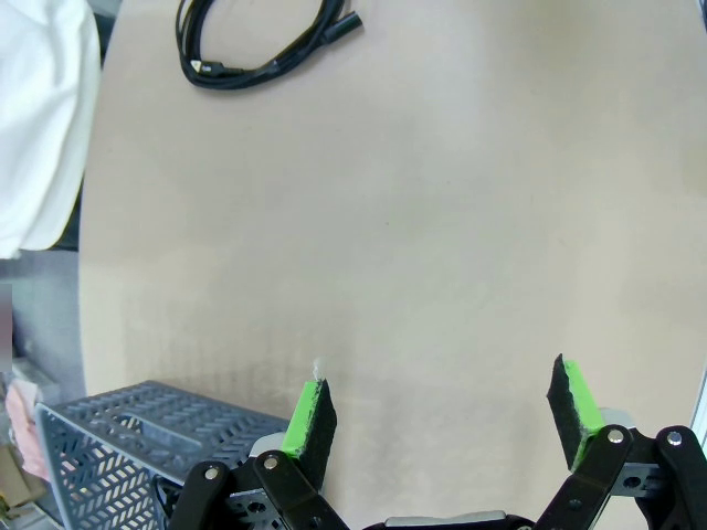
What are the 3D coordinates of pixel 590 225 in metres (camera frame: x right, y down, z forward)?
(0.155, -0.030, 0.232)

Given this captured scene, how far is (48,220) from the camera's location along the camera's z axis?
14.77 inches

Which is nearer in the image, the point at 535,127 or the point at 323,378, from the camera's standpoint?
the point at 535,127

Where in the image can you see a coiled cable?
(261,44)

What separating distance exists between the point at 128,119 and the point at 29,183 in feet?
0.45

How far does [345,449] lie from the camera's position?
293 mm

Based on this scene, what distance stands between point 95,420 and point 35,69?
354mm

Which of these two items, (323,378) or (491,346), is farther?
(323,378)

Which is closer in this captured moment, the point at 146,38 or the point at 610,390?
the point at 610,390

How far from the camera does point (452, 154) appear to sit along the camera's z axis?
0.26 meters

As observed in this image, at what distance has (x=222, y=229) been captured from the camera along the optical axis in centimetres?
31.3

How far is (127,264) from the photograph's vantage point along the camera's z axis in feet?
1.15

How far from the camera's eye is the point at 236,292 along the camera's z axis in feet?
1.02

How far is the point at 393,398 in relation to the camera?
0.28m

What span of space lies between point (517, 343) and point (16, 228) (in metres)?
0.51

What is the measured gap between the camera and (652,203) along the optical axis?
21.7 centimetres

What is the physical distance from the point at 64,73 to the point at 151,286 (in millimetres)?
262

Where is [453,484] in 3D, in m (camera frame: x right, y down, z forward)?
(0.074, 0.161, 0.268)
